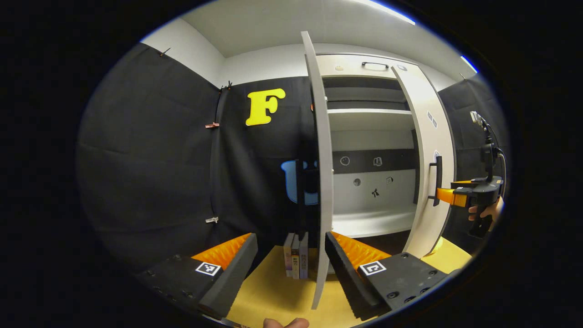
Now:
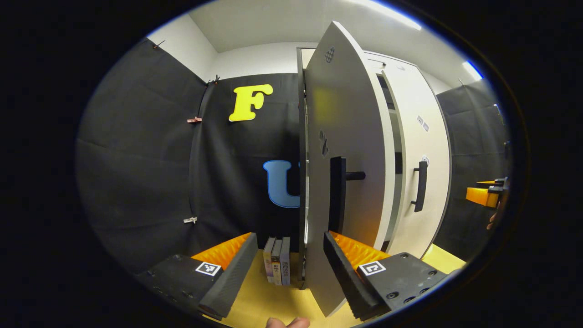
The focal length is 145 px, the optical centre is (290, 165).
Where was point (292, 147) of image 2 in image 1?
[307, 147]
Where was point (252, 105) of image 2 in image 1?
[267, 110]
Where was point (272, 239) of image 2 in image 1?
[292, 234]
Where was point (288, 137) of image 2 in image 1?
[303, 139]
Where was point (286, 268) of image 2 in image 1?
[304, 261]
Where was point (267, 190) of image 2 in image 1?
[285, 189]
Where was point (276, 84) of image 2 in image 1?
[288, 88]
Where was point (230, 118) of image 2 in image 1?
[247, 123]
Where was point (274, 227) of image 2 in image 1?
[293, 223]
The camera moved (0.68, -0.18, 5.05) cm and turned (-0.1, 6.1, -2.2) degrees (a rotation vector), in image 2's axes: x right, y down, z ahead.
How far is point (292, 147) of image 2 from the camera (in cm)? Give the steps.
Same point in image 1: (307, 147)
Lens distortion: small
With the camera's turn undone = (307, 147) rotated by (0.1, -6.1, 2.2) degrees = (292, 147)
Parallax in x = 292 - 292 = 0 px, too small to triangulate
Estimated depth ~ 85.9 cm
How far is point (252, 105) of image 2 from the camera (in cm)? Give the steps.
Same point in image 1: (267, 110)
Lens distortion: too large to triangulate
Estimated depth ~ 87.2 cm
